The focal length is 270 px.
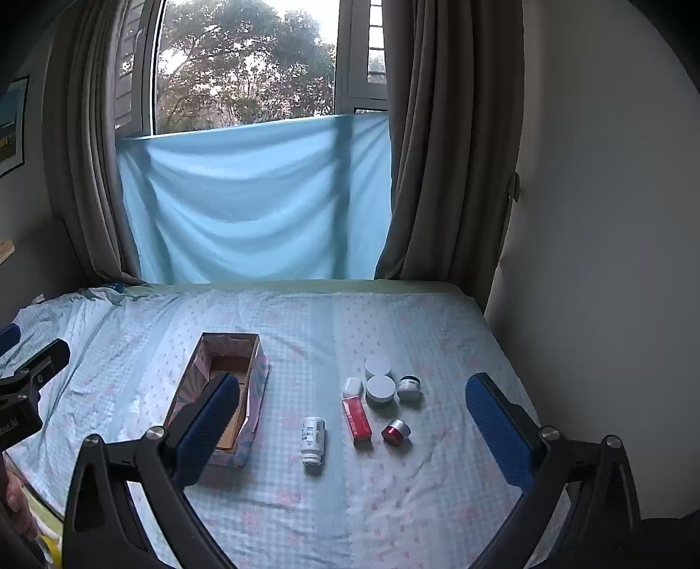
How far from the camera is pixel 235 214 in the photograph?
104.2 cm

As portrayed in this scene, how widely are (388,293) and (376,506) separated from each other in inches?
27.24

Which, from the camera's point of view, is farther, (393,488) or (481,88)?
(481,88)

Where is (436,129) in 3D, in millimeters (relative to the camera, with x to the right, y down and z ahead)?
(272, -533, 694)

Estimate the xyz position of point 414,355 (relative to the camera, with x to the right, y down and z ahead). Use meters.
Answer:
(0.182, 0.161, 0.736)

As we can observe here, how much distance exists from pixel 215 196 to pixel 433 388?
3.572 feet

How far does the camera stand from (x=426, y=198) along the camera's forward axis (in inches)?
33.11

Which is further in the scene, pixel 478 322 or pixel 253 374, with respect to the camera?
pixel 478 322

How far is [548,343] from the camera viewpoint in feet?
2.244

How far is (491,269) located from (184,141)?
138.3 centimetres

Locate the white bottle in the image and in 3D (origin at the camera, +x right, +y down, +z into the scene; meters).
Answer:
[313,440], at (-0.076, 0.292, 0.495)

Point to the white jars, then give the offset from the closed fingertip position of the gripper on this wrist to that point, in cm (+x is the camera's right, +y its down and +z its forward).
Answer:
(379, 388), offset (6.7, 17.0, 46.6)

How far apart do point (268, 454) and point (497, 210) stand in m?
1.024

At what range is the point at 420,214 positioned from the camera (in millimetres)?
881

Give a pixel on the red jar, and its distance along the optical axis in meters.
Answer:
(396, 432), 0.510 meters

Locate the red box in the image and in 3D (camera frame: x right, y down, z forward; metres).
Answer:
(357,421), at (0.014, 0.265, 0.535)

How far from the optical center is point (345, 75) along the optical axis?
774mm

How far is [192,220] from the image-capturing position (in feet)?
3.354

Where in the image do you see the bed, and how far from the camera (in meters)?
(438, 315), 0.871 meters

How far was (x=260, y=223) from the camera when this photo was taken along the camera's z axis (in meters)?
1.080

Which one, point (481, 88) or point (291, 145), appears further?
point (291, 145)

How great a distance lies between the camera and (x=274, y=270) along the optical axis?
1211 mm
